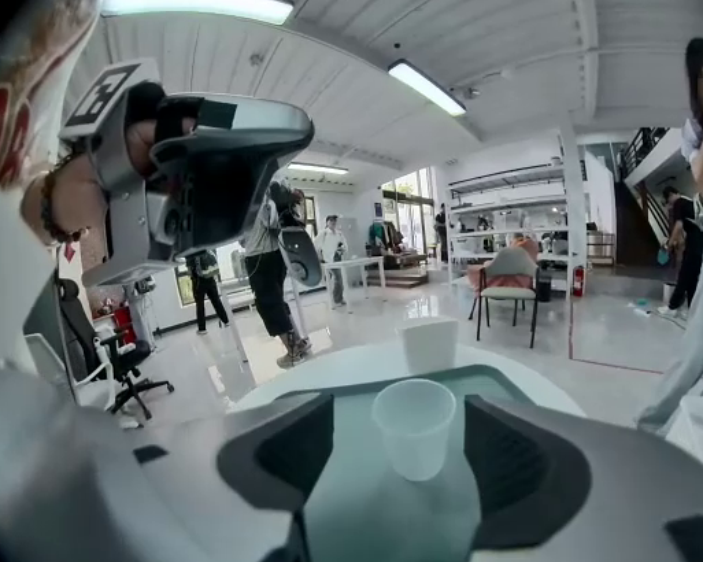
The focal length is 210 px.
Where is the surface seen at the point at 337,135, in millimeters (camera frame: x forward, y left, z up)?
(3113, 310, 2426)

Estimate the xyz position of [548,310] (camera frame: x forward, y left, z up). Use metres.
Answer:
(1.734, -2.307, -0.328)

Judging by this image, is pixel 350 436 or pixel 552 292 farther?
pixel 552 292

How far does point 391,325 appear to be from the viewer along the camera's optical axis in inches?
95.19

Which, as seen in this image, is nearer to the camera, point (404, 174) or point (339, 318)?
point (339, 318)

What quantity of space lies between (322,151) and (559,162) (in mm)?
3729

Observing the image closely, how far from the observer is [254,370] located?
1856mm

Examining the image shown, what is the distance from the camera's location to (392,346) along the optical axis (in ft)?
1.44

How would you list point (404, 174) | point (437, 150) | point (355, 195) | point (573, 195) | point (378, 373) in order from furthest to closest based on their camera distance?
1. point (355, 195)
2. point (404, 174)
3. point (437, 150)
4. point (573, 195)
5. point (378, 373)

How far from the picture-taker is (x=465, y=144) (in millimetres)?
3148

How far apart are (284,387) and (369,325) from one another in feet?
7.43

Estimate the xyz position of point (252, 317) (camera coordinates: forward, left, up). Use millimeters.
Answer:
(3842, 1899, -668)

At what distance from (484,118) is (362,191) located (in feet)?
11.29

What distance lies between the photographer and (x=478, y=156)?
512.9 cm

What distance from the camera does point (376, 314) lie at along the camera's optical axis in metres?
2.92

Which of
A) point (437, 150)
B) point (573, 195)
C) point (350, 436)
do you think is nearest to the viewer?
point (350, 436)

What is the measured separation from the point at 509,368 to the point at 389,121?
141.93 inches

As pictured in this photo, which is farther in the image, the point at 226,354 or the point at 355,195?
the point at 355,195

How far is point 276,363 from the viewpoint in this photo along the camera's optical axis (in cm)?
196.0

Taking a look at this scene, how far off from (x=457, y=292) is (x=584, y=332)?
2.16 meters

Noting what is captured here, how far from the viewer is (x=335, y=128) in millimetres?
2912

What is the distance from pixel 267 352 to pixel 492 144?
4793 mm

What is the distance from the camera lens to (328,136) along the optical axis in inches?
123.63
